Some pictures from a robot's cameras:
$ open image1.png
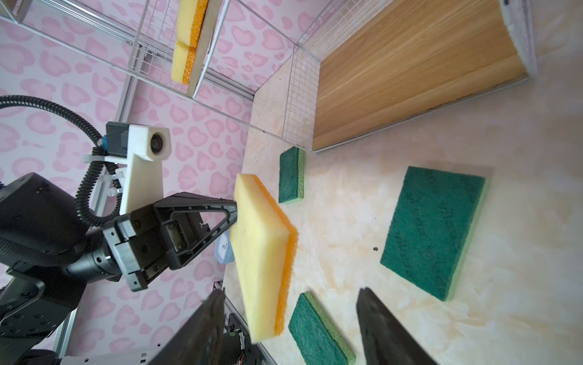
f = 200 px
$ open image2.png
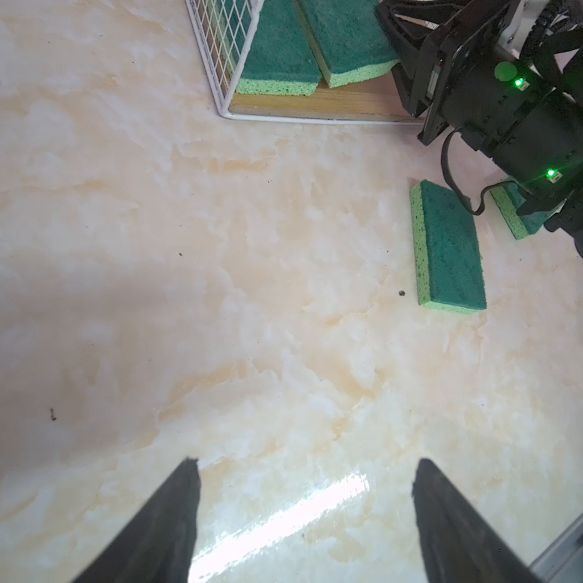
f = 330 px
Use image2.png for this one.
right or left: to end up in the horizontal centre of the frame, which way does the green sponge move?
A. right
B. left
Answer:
B
